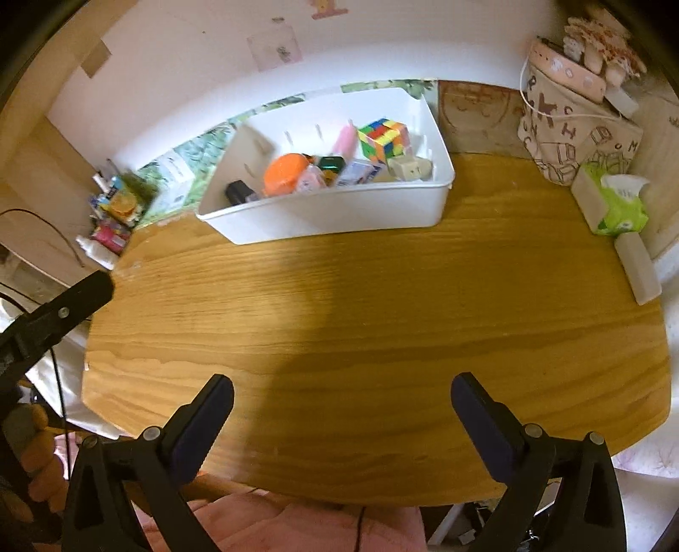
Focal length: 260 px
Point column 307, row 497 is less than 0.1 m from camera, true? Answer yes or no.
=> no
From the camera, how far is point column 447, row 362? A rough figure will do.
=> 0.25 m
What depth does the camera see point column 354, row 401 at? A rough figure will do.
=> 0.25 m
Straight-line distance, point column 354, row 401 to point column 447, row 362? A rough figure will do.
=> 0.10 m
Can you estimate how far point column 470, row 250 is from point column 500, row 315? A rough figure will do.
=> 0.08 m
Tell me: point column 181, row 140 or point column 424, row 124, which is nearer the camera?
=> point column 424, row 124
